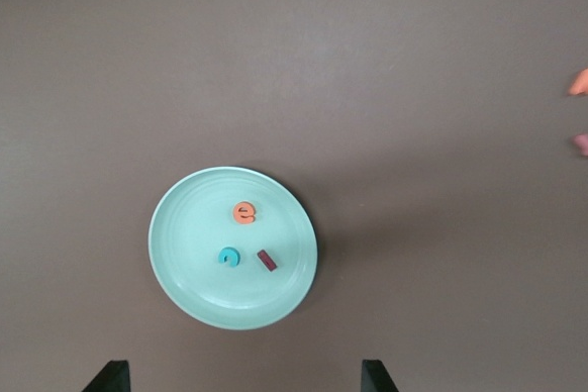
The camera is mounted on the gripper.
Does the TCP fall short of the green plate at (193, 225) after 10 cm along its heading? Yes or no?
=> Yes.
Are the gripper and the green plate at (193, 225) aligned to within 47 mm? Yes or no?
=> No.
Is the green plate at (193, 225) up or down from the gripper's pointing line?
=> Up.
